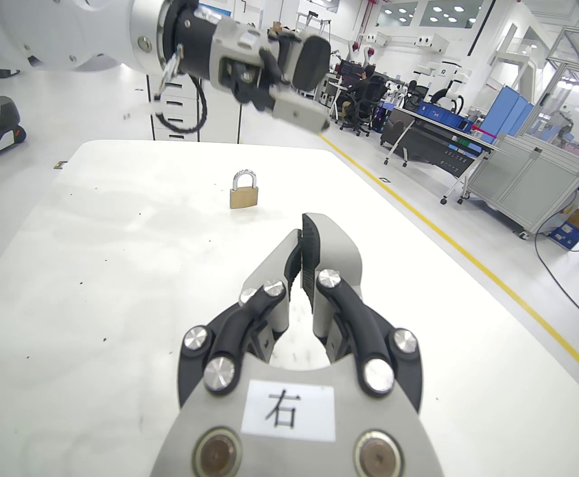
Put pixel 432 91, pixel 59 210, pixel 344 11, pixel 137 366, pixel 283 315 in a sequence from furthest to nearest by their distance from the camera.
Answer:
pixel 344 11 → pixel 432 91 → pixel 59 210 → pixel 137 366 → pixel 283 315

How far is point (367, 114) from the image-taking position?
13.234ft

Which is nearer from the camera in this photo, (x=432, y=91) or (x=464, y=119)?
(x=464, y=119)

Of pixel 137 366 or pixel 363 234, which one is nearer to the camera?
pixel 137 366

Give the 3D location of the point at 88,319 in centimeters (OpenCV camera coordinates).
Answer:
(-17.9, 8.4, 17.8)

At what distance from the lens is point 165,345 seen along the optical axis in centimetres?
17.5

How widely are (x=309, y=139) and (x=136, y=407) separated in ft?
10.748

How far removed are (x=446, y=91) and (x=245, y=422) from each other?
4.336 m

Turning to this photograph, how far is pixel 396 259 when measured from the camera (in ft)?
1.047

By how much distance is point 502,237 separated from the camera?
78.36 inches

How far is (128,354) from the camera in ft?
0.538

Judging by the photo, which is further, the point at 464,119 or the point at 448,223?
the point at 464,119

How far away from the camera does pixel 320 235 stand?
0.103m

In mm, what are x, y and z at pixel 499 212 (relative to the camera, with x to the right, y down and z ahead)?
(2547, -157, 2465)

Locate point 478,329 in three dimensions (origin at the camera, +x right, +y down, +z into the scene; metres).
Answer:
(0.227, 0.124, 0.242)

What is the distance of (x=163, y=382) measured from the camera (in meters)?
0.154

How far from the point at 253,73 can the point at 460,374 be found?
13.21 inches

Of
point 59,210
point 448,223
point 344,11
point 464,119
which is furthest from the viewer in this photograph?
point 344,11

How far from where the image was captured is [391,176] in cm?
266.7

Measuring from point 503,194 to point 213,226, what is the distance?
3242mm

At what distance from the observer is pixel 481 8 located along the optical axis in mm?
3712

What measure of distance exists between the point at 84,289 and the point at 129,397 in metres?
0.121

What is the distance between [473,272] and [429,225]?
54.1 cm
